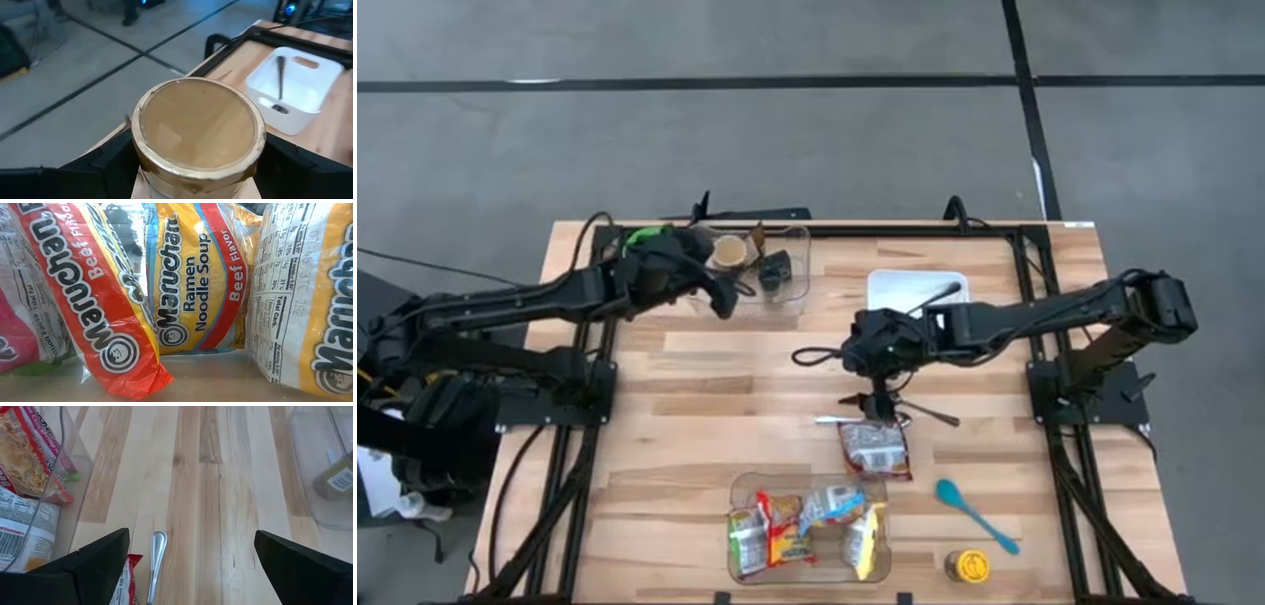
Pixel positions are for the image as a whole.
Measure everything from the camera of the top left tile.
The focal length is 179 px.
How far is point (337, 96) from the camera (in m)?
0.43
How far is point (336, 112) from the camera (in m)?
0.40
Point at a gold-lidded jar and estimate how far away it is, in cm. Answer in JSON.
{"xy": [200, 132], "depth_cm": 9.7}
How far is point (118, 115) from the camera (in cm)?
160.0
